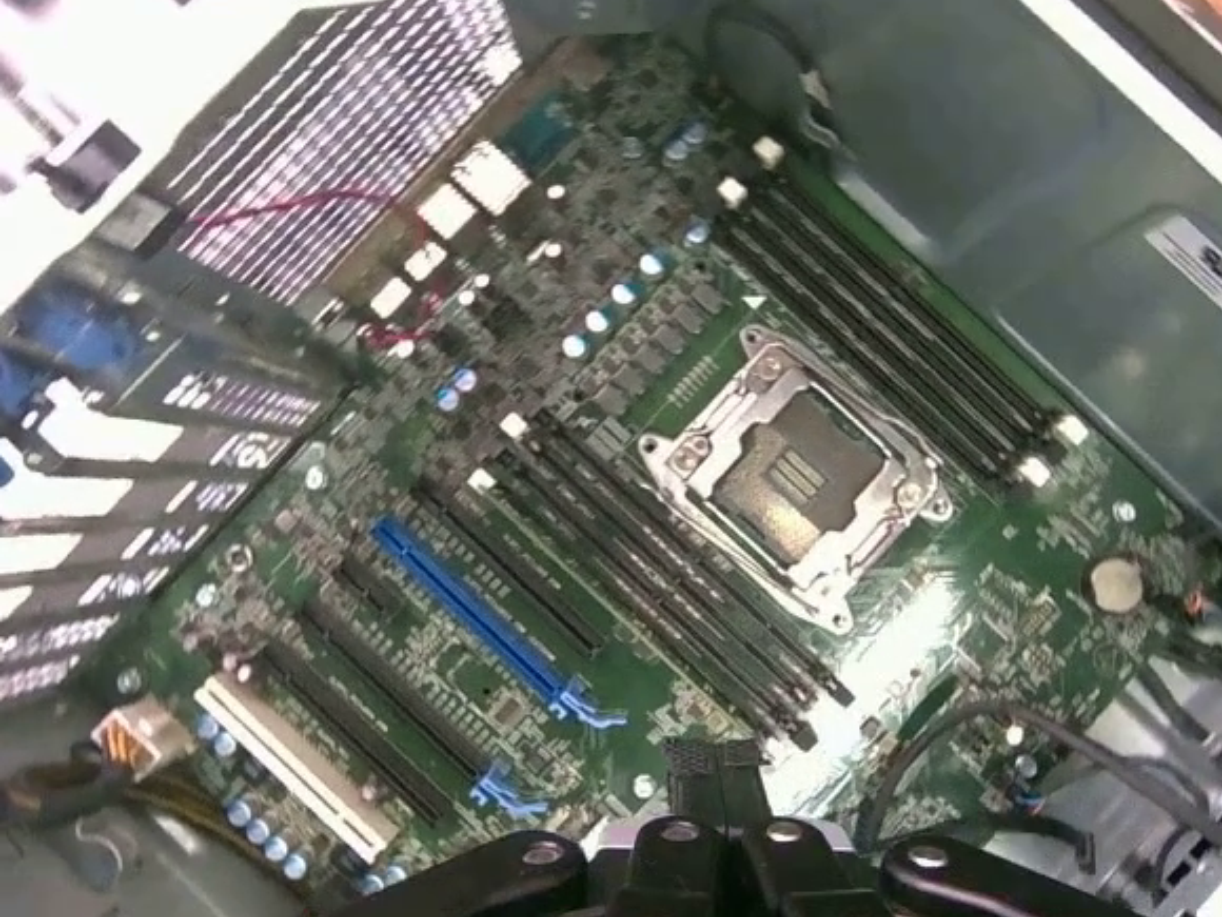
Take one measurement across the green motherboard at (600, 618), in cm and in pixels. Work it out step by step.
Real size ≈ 30.0 cm
Endpoints: (366, 871), (924, 270)
Size in the image = sqrt((924 - 366)^2 + (871 - 270)^2) = 820 px
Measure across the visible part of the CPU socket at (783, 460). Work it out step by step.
Real size ≈ 8.2 cm
Endpoints: (714, 399), (883, 549)
Size in the image = sqrt((883 - 714)^2 + (549 - 399)^2) = 226 px
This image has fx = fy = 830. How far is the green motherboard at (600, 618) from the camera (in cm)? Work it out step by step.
Depth = focal length * real size / size in the image = 830 * 30.0 / 820 = 30.4 cm
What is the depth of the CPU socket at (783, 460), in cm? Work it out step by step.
Depth = focal length * real size / size in the image = 830 * 8.2 / 226 = 30.1 cm
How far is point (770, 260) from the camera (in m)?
0.311
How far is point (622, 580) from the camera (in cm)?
30.5
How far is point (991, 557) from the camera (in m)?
0.306
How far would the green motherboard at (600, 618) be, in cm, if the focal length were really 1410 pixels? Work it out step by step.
Depth = focal length * real size / size in the image = 1410 * 30.0 / 820 = 51.6 cm
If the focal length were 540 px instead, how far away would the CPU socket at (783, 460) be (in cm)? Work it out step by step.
Depth = focal length * real size / size in the image = 540 * 8.2 / 226 = 19.6 cm
